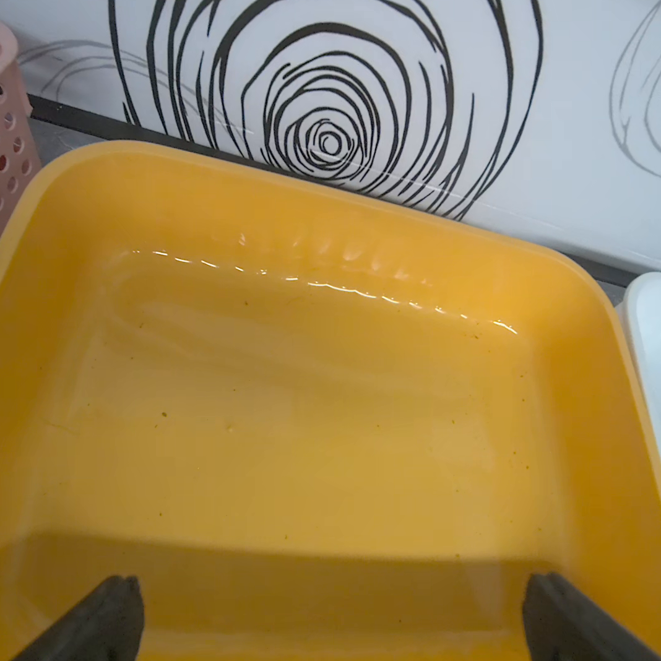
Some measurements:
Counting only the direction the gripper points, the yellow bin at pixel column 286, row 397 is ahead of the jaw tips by 162 millimeters.
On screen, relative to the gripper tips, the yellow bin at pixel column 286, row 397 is higher.
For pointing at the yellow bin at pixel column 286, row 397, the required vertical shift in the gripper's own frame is down.
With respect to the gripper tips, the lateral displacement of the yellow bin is 27 millimeters left.
